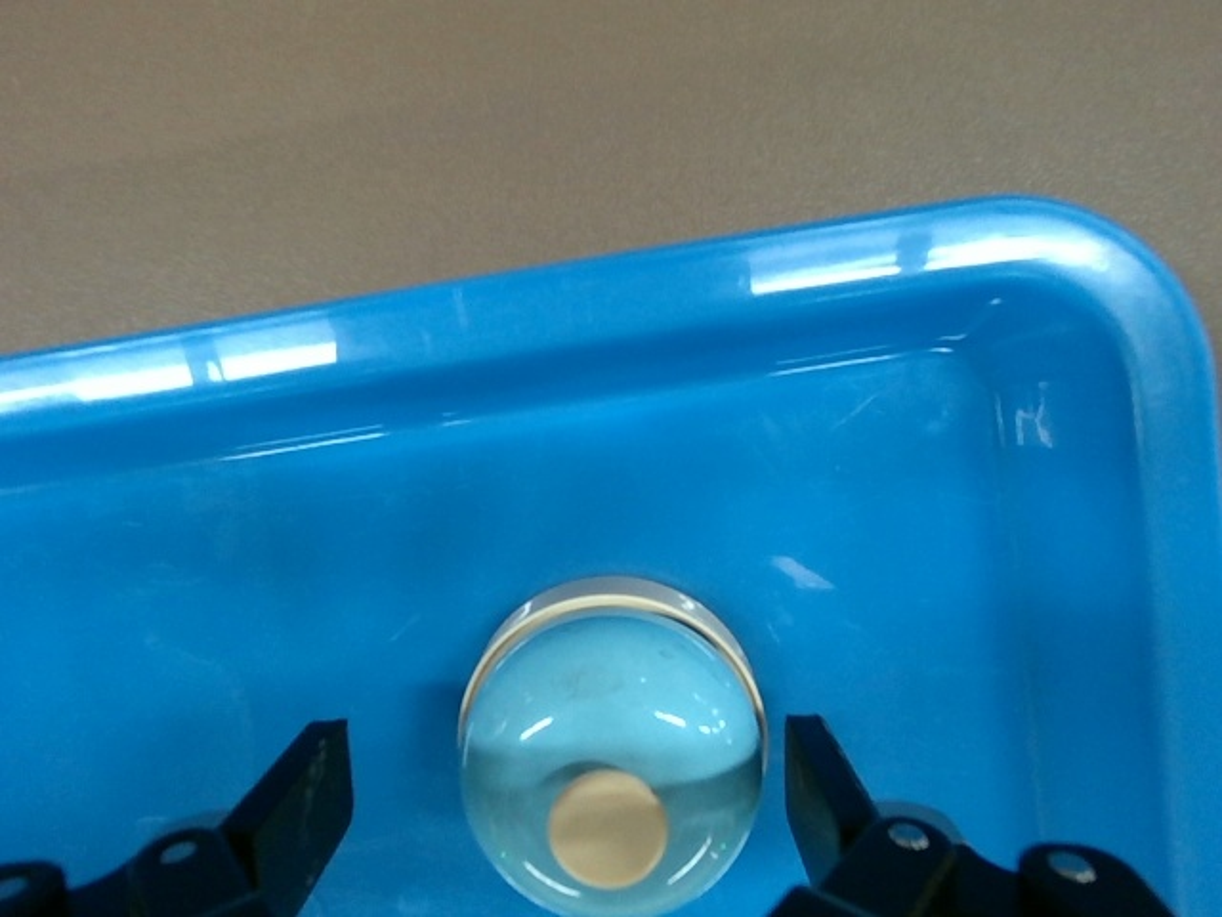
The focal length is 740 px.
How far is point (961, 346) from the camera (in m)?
0.150
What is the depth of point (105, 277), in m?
0.162
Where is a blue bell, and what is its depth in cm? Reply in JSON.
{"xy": [615, 734], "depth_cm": 13.0}
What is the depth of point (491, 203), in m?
0.157
